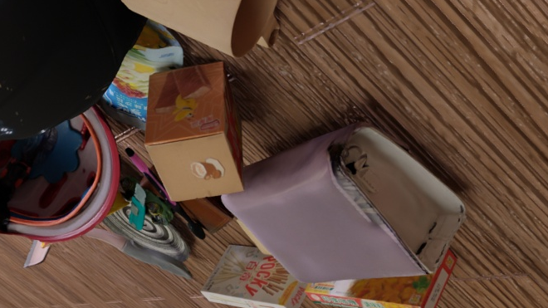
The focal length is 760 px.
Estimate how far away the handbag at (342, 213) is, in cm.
73.8
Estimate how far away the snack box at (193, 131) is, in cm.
75.0
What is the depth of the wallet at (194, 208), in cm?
98.7
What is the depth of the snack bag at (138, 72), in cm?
82.0
